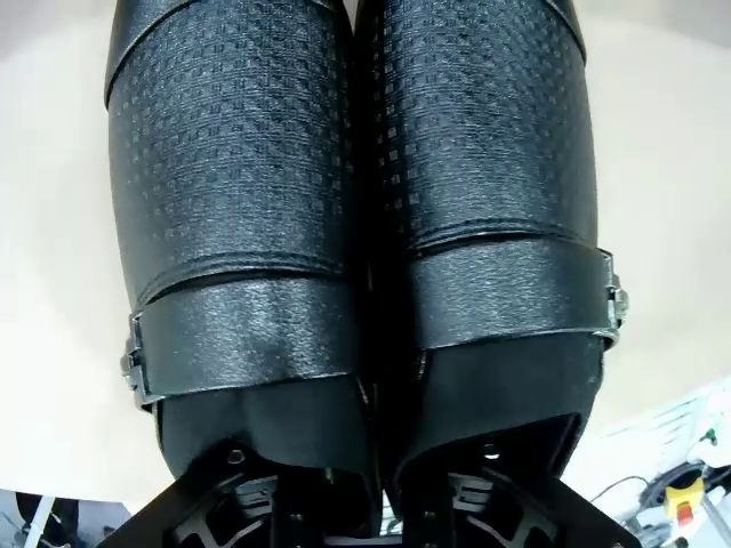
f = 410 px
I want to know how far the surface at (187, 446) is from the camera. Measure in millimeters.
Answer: 91 mm
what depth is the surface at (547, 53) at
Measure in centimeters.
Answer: 9.8 cm
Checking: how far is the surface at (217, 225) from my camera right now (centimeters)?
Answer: 8.9 cm
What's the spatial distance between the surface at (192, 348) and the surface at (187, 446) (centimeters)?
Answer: 2.8 cm
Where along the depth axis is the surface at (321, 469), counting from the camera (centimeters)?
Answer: 8.8 cm
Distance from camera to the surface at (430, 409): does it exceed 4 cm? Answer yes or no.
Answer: Yes
